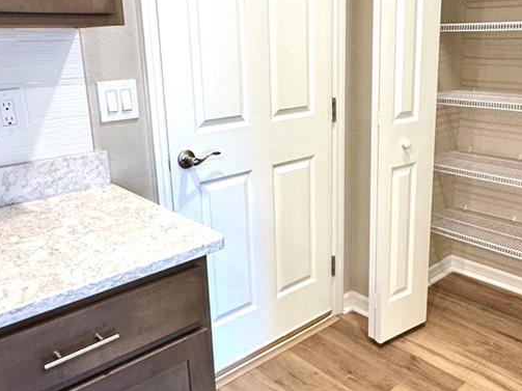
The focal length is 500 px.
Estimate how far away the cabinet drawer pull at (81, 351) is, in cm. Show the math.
Endpoints: (43, 366), (117, 333)
Real size: about 15.3 cm
Apparent size = sqrt((117 - 43)^2 + (366 - 333)^2) = 81 px
Depth = focal length * real size / apparent size = 500 * 15.3 / 81 = 94.4 cm
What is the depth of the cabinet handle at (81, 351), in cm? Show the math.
Endpoints: (43, 365), (117, 333)
Real size: about 15.2 cm
Apparent size = sqrt((117 - 43)^2 + (365 - 333)^2) = 81 px
Depth = focal length * real size / apparent size = 500 * 15.2 / 81 = 93.8 cm
